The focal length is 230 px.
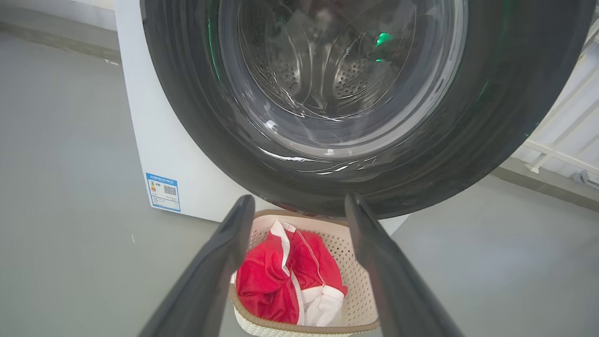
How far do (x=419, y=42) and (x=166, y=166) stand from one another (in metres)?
0.526

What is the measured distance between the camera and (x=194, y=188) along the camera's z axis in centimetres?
52.6

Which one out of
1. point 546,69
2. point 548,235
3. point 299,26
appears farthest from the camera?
point 548,235

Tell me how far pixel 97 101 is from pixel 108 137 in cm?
25.2

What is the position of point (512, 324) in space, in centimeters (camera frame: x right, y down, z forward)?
(63.9, 43.4, 65.8)

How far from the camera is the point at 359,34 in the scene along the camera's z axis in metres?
0.350

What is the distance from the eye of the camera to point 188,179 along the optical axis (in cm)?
51.0

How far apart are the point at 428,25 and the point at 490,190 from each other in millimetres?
1354

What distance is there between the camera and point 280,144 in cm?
40.5

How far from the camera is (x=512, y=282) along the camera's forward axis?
31.03 inches

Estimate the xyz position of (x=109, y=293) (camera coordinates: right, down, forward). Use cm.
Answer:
(-39.2, 22.8, 44.5)

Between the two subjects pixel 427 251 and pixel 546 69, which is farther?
pixel 427 251

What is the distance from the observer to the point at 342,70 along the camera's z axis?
0.390 m

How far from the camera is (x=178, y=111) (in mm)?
368

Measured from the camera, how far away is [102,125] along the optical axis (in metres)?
0.775

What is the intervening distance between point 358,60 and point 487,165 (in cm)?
24.9

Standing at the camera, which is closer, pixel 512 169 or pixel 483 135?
pixel 483 135

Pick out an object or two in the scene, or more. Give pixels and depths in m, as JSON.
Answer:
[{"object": "drum", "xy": [346, 79], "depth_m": 0.398}]
